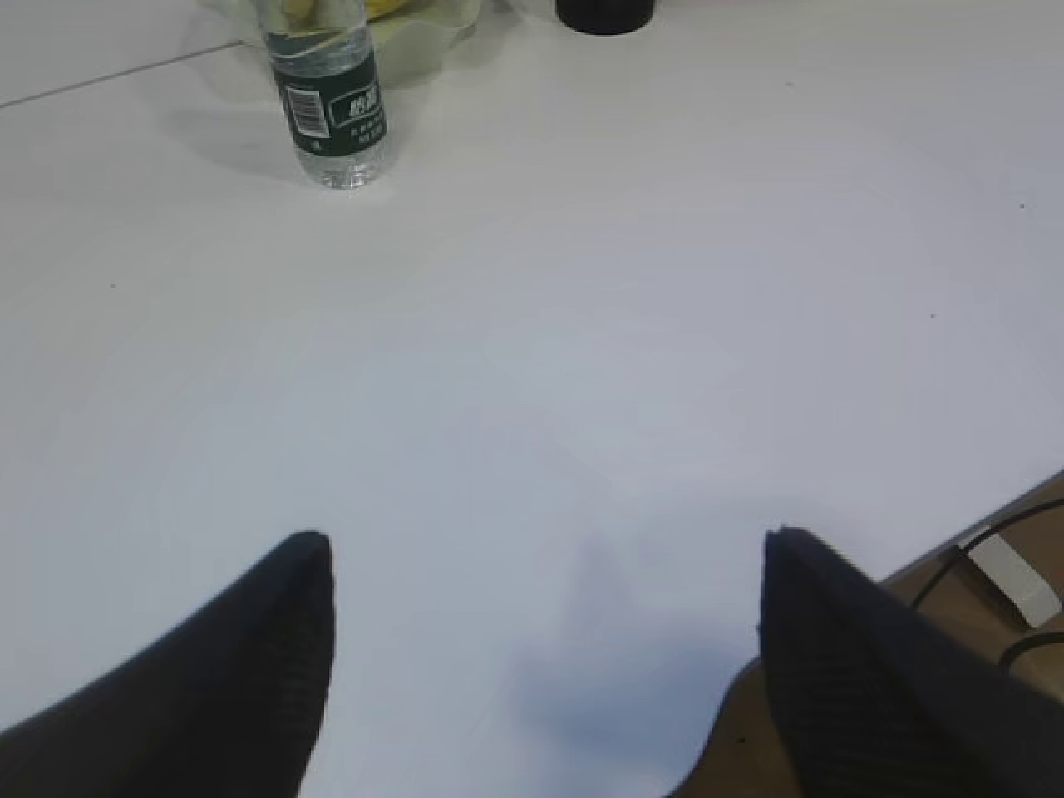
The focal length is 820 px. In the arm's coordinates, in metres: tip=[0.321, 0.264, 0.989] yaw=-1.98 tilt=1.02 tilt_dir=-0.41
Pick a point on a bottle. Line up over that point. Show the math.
Bottle: pixel (320, 42)
Spot straight below the gripper: below the picture
Gap right in the picture ≈ -0.122 m
Gap up in the picture ≈ 0.370 m
Picture right, in the arm's axes = (cos(yaw), sin(yaw)) = (cos(-1.98), sin(-1.98)) = (-0.398, -0.917)
Picture up, in the arm's axes = (-sin(yaw), cos(yaw)) = (0.917, -0.398)
Move = gap right × picture right + gap up × picture up = -0.122 × (-0.398, -0.917) + 0.370 × (0.917, -0.398) = (0.388, -0.035) m
New position = tip + move = (0.321, 0.264) + (0.388, -0.035) = (0.709, 0.229) m
Length of the move = √(0.388² + (-0.035)²) = 0.390 m
Lined up before moving (within 0.02 m)? 0.390 ≥ 0.02, so no
